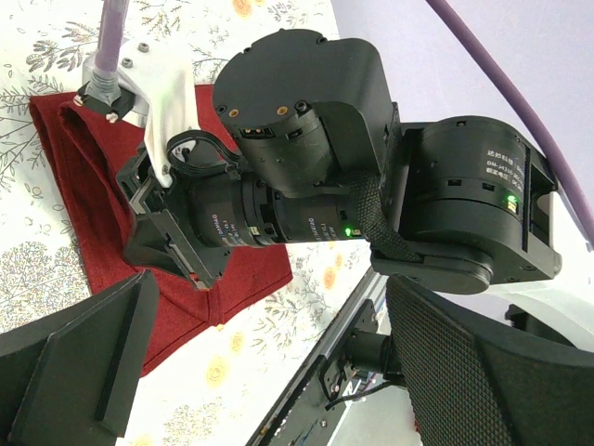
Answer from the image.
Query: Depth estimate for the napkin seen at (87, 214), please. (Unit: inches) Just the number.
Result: 12
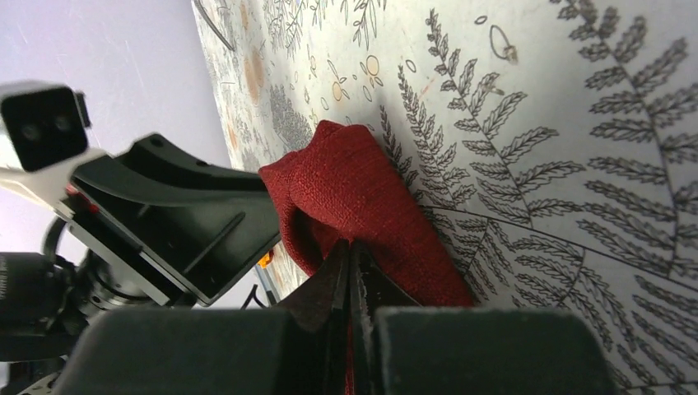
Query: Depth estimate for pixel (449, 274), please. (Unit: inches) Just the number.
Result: 4
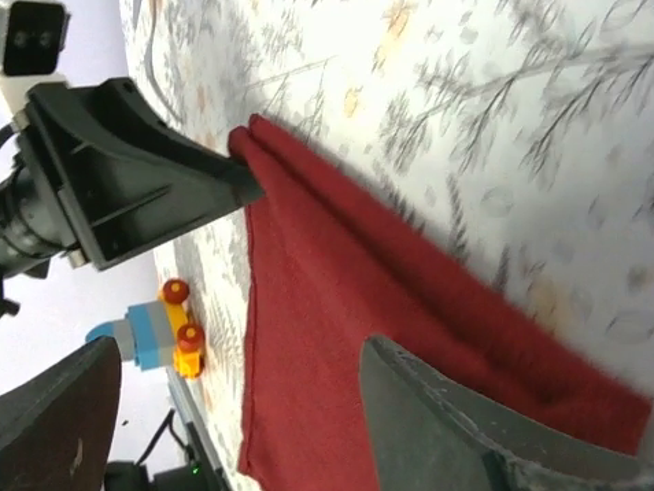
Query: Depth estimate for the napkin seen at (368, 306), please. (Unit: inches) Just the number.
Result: 8
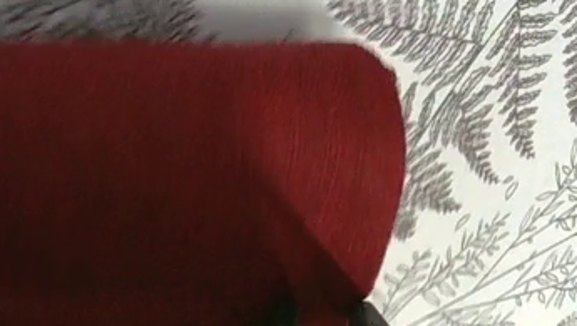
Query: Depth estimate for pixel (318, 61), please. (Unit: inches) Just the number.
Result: 5
